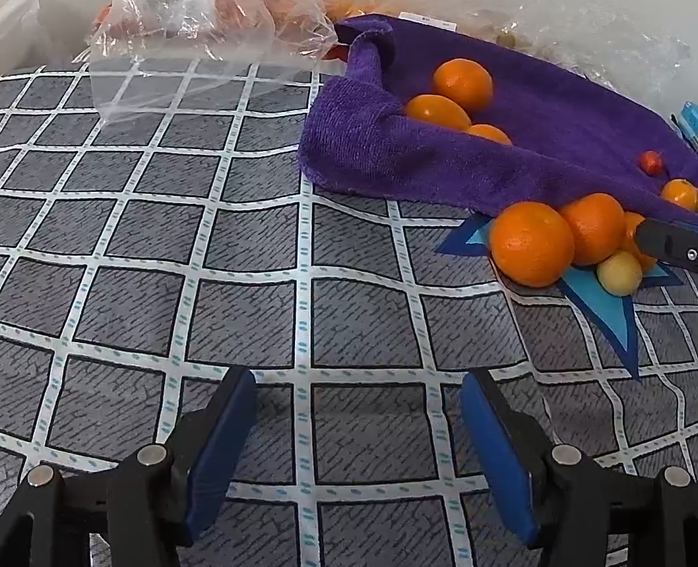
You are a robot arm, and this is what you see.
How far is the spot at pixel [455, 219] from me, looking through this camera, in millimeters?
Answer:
185
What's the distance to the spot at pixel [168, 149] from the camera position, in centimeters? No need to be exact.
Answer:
19
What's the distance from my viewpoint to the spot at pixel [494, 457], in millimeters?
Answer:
84
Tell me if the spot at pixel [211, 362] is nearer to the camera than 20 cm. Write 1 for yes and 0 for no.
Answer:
1
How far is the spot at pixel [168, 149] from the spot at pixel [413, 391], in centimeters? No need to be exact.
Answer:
17
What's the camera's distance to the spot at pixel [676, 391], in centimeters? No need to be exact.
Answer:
14
